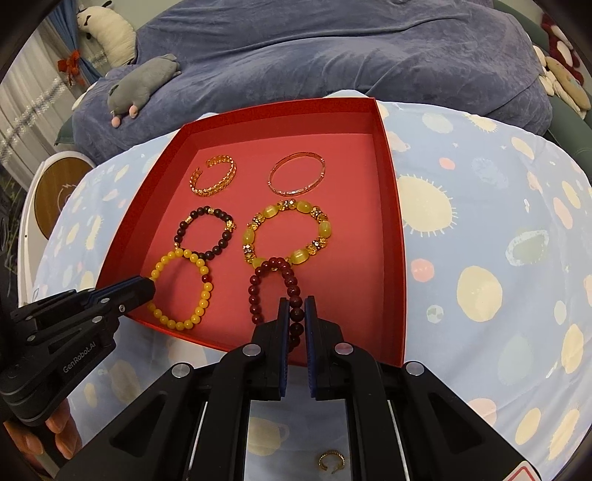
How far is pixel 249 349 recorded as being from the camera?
3.08 inches

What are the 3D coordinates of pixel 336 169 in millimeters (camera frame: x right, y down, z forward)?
(39, -78, 214)

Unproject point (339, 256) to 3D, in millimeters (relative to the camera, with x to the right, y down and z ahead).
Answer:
(32, 6, 172)

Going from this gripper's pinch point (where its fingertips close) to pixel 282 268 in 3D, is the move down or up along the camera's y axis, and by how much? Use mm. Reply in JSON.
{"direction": "up", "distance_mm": 22}

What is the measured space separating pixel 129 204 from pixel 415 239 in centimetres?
36.5

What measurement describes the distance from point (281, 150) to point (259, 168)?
3.4 cm

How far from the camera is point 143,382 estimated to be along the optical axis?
0.15 metres

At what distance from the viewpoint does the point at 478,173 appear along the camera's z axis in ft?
0.60

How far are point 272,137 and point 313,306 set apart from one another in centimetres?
22.5

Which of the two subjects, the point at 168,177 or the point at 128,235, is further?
the point at 168,177

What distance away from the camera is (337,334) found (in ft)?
0.30

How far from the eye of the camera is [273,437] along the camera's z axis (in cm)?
11.8

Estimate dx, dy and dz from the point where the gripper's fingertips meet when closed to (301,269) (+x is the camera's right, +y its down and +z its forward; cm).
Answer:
(0.2, -2.1, 4.4)

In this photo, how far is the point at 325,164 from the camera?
22.0 centimetres

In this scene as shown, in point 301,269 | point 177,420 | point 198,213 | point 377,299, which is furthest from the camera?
point 198,213

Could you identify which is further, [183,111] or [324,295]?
[183,111]

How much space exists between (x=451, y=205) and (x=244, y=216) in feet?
0.64

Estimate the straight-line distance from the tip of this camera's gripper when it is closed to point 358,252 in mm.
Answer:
70

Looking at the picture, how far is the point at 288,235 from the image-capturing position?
190mm

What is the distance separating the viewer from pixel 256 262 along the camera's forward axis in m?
0.18

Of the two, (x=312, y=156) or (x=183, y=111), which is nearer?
(x=312, y=156)

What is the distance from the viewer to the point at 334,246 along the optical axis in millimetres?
176

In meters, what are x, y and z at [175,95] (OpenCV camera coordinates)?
(-0.466, -0.590, 0.643)

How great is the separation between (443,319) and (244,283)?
0.15 meters

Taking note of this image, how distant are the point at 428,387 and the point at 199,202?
0.25m

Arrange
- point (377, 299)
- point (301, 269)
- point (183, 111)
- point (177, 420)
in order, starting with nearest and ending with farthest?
point (177, 420) < point (377, 299) < point (301, 269) < point (183, 111)

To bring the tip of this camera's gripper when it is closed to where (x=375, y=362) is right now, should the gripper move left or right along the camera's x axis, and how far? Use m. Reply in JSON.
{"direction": "right", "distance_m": 0.026}
